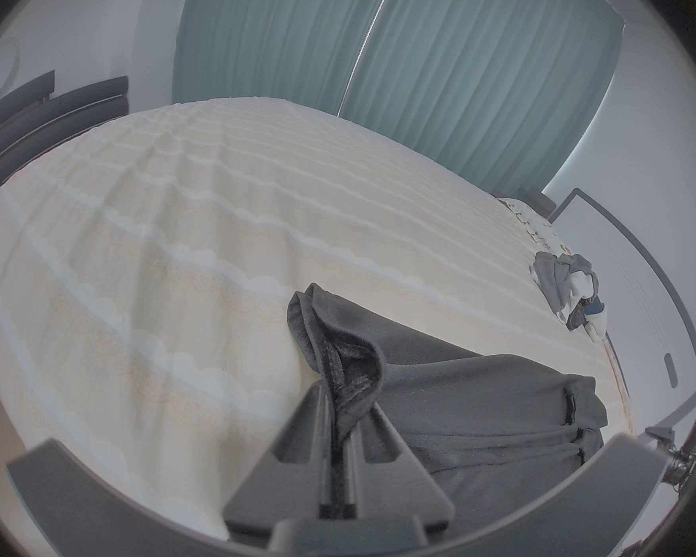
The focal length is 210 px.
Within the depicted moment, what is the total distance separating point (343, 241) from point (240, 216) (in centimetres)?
11.1

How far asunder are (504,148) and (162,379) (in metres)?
1.918

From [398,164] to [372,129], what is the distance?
3.140 feet

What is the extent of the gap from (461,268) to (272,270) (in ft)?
0.881

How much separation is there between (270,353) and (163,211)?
172 millimetres

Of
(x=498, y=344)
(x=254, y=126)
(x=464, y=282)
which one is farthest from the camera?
(x=254, y=126)

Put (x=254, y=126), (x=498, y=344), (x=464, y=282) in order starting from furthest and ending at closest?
1. (x=254, y=126)
2. (x=464, y=282)
3. (x=498, y=344)

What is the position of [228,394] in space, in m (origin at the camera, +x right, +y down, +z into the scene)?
(-0.066, 0.065, 0.095)

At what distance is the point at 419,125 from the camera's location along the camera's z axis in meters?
1.182

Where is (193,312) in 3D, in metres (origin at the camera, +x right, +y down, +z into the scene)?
(-0.102, 0.023, 0.114)

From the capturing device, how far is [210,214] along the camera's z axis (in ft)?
0.562

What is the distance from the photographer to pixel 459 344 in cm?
19.2

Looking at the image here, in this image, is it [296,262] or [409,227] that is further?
[409,227]

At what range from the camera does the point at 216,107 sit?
1.527 feet

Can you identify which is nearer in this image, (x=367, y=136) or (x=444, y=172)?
(x=367, y=136)

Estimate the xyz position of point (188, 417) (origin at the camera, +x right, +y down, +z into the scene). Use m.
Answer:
(-0.083, 0.074, 0.077)

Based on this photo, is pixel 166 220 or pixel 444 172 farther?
pixel 444 172

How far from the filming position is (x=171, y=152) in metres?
0.213

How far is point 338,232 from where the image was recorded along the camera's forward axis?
0.755ft

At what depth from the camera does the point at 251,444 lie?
8.3 cm

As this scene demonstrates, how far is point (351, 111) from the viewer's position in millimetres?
1189

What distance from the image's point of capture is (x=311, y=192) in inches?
10.53

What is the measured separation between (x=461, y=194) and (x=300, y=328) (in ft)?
2.631
